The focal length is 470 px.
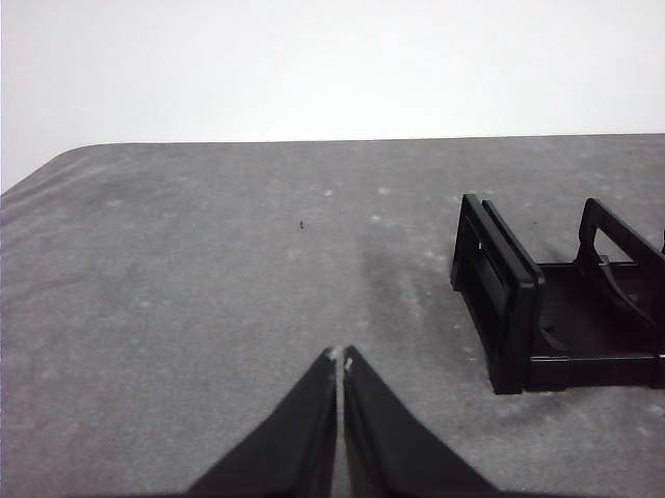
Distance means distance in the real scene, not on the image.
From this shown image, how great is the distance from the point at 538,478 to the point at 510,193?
0.370 meters

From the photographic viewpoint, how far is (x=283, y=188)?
56.2 centimetres

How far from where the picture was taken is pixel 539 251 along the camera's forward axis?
0.429 meters

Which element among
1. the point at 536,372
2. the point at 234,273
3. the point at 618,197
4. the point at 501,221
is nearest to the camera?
the point at 536,372

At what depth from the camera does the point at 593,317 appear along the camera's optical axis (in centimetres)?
33.4

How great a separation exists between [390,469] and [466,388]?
23.1cm

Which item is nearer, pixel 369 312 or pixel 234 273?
pixel 369 312

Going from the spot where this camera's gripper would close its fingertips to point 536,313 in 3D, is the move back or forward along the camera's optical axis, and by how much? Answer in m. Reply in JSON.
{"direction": "forward", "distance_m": 0.131}

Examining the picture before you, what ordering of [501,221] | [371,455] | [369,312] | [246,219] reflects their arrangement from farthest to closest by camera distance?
[246,219] > [369,312] > [501,221] > [371,455]

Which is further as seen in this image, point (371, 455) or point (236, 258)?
point (236, 258)

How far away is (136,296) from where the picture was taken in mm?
372

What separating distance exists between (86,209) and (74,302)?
18.7 cm

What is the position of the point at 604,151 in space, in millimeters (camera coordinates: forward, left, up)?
(664, -369, 137)

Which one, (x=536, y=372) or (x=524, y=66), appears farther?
(x=524, y=66)

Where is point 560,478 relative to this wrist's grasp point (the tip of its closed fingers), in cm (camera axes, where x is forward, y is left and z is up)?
(11.0, -10.7, -8.4)

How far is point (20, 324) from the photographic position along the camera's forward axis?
1.128 feet

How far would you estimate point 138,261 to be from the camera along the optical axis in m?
0.417

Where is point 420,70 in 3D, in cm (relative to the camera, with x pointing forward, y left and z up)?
(68.0, -11.5, 25.8)

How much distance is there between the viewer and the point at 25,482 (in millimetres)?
233

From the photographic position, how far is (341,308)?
0.355 m

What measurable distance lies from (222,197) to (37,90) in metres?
0.363

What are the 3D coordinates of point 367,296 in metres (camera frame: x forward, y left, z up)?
(0.370, -0.021, -0.037)

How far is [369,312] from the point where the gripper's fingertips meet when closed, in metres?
0.229

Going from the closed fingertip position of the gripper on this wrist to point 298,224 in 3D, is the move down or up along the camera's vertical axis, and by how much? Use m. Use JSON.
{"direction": "up", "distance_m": 0.055}

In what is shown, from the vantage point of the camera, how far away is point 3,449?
9.86 inches

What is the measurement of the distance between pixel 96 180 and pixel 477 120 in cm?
53.9

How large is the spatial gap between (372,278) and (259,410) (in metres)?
0.155
